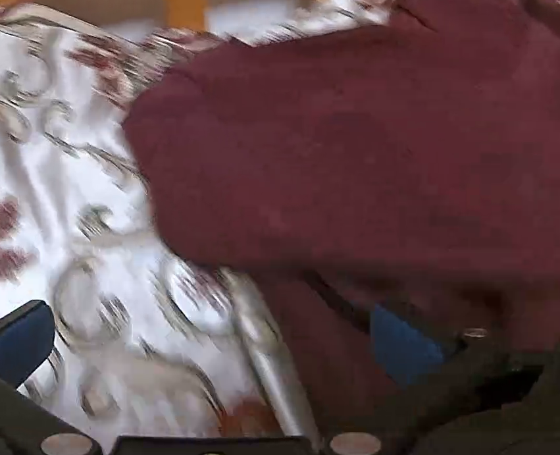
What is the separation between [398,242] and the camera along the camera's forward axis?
11.43 inches

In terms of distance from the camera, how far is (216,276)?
29.0cm

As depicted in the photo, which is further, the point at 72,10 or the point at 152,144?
the point at 72,10

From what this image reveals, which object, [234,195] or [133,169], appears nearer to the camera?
[234,195]

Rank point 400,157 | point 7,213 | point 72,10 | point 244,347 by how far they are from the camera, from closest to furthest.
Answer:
point 244,347
point 7,213
point 400,157
point 72,10

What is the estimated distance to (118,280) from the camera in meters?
0.285

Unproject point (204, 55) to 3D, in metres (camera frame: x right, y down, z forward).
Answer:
(-0.069, -0.162, 0.442)

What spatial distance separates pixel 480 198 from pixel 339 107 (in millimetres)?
132

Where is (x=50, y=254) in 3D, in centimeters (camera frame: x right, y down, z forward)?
(-14.7, 1.9, 29.4)

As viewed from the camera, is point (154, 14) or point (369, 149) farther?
point (154, 14)

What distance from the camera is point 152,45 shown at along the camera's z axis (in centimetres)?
46.8

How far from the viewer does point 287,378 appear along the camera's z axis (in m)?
0.239

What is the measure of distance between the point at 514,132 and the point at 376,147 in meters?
0.128

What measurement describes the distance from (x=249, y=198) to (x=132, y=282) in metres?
0.094

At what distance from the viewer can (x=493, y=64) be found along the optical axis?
0.403m

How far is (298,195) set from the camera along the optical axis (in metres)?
0.323

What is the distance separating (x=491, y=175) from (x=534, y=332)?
13.8cm

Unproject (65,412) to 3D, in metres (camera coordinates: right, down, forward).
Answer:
(-0.106, 0.097, 0.223)

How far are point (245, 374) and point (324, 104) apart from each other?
8.90 inches

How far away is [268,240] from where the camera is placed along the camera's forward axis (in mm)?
299

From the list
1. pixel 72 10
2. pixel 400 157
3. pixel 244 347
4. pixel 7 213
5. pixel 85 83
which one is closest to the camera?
pixel 244 347

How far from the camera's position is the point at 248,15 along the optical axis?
55.9 cm

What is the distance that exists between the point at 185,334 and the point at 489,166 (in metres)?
0.248
